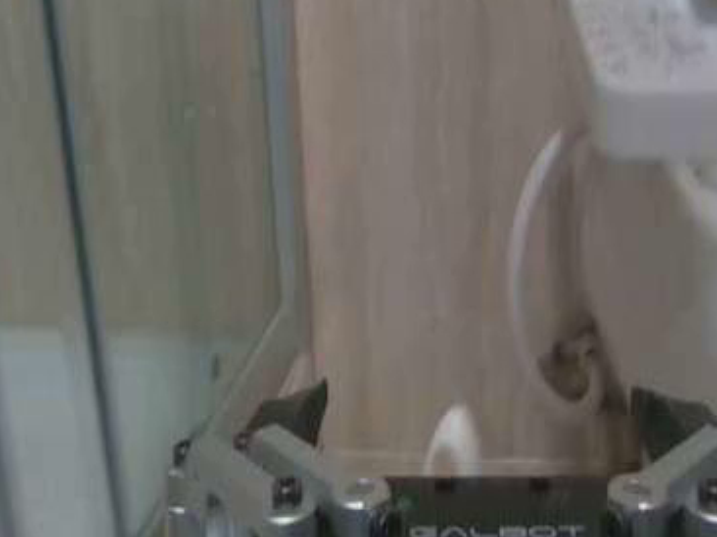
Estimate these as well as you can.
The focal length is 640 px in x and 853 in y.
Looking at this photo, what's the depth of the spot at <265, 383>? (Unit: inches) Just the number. 30.0
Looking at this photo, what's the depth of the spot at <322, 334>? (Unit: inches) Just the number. 30.0
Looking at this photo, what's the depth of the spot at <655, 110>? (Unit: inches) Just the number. 8.8
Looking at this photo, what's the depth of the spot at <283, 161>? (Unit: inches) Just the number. 29.0
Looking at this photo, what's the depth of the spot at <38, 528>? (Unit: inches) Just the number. 16.9
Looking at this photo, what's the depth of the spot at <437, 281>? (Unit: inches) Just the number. 28.9
